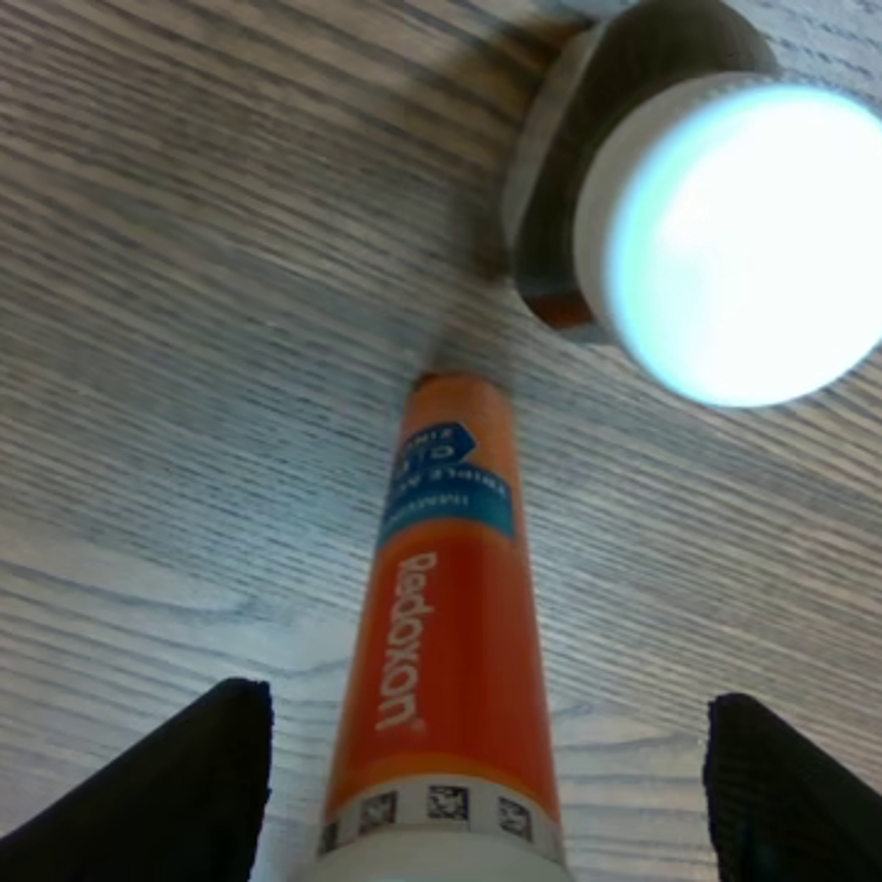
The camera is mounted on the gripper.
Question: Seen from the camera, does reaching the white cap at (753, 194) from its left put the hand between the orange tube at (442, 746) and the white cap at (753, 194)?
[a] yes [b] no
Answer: a

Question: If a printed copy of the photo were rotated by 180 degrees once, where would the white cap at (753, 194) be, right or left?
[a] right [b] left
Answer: b

